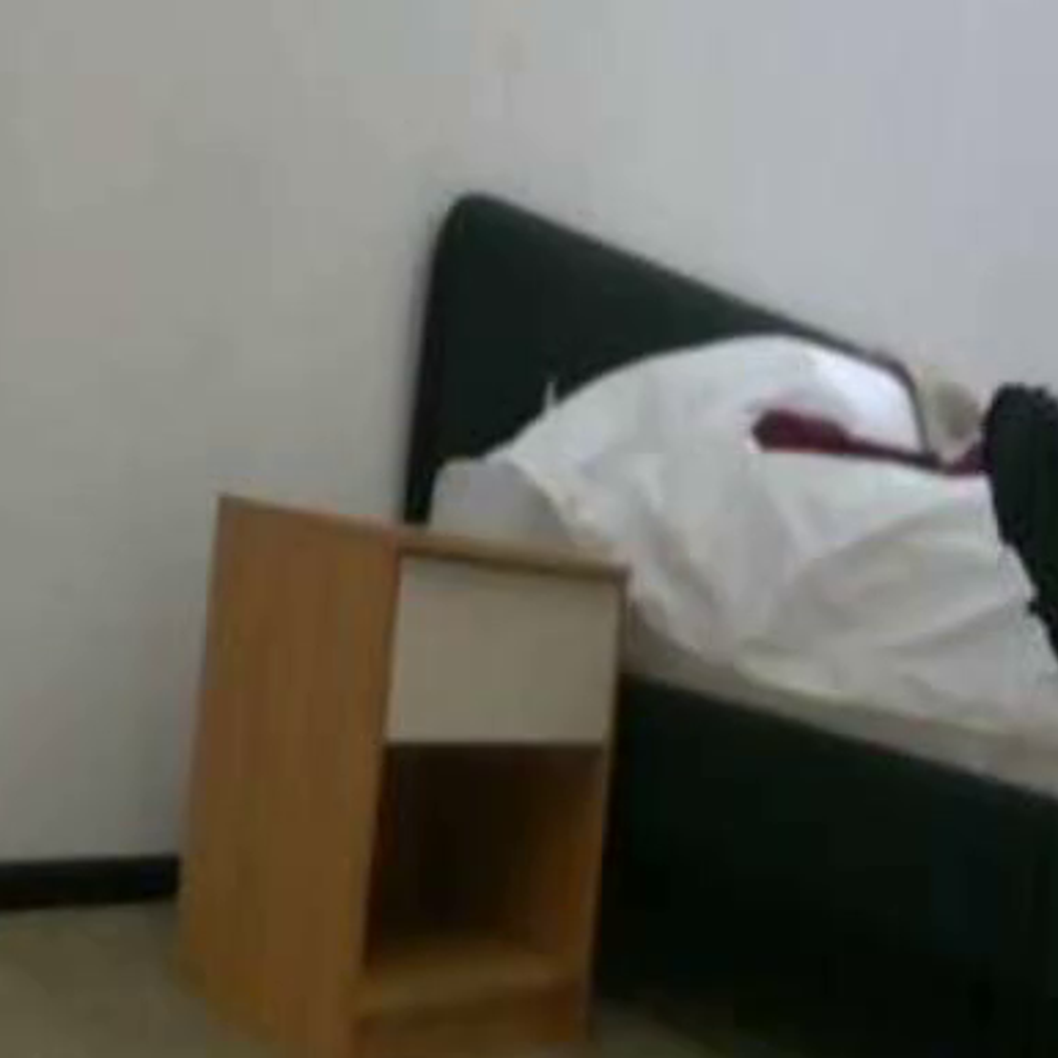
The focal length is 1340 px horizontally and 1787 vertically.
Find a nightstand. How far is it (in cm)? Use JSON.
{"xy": [405, 685], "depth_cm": 139.7}
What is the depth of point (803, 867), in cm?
150.1
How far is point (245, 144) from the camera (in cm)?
185.6
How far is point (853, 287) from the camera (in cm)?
269.5
